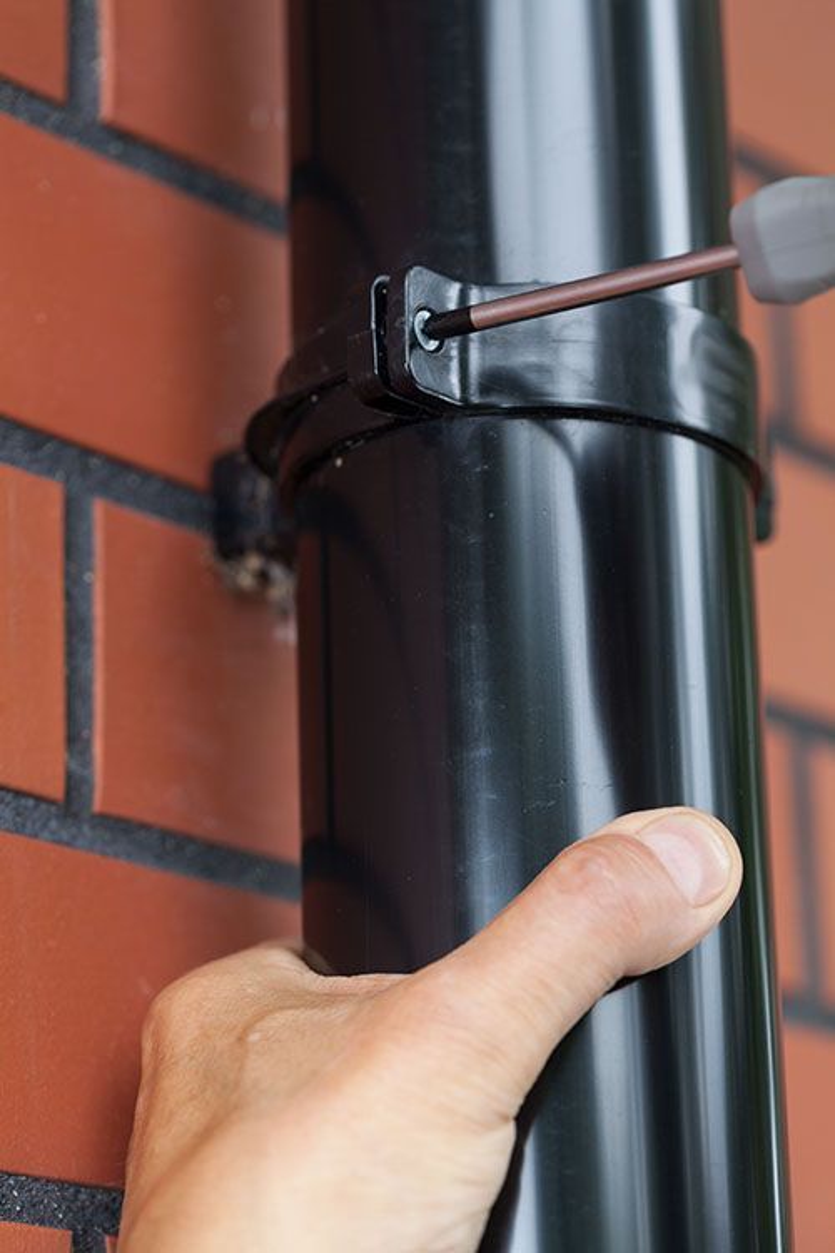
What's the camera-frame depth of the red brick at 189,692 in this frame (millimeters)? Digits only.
712
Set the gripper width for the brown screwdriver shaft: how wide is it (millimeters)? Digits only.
4
